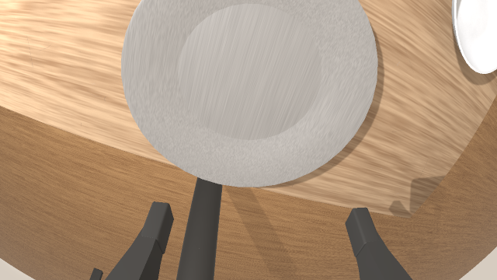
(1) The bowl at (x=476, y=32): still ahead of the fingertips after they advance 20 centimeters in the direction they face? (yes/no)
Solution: No
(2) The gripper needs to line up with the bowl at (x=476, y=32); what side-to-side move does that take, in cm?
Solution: That's 25 centimeters to the right.
